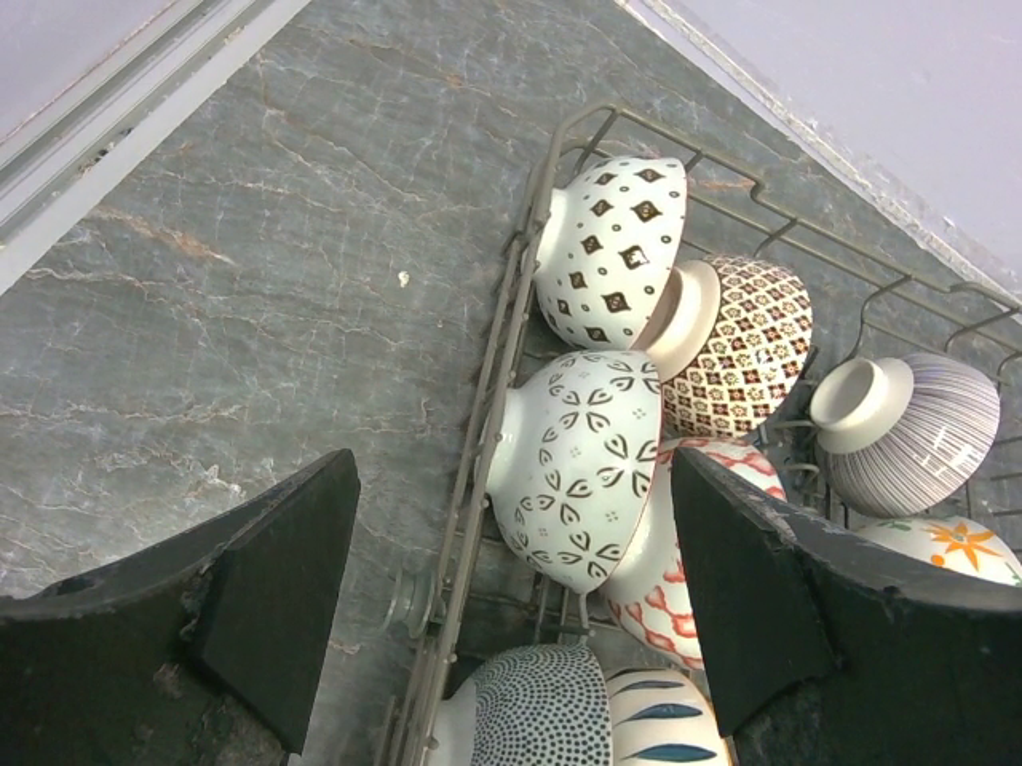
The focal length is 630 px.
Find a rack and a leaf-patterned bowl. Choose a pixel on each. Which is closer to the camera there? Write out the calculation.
Rack: pixel (906, 307), depth ≈ 53.7 cm
Leaf-patterned bowl: pixel (569, 477), depth ≈ 24.6 cm
Comparison: 24.6 < 53.7
Closer: leaf-patterned bowl
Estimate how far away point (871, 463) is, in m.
0.360
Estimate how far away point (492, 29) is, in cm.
45.2
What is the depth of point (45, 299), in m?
0.294
